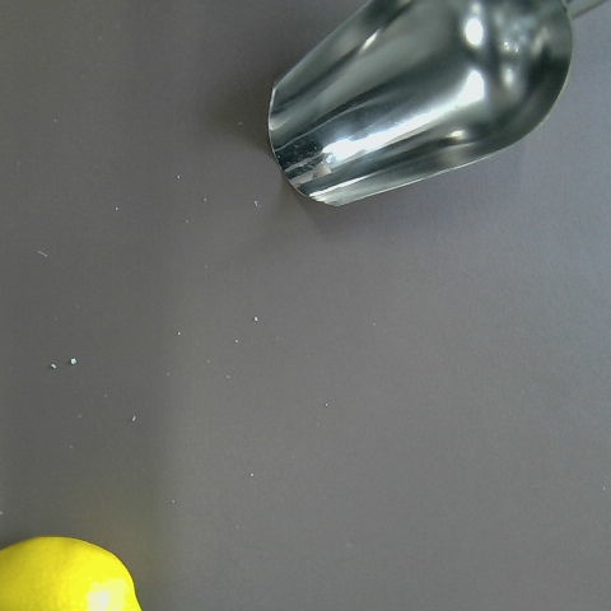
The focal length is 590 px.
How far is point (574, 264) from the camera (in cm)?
32.8
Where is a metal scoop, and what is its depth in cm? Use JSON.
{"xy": [420, 96], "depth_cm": 29.5}
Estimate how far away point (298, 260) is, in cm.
32.5
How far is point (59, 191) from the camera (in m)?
0.322
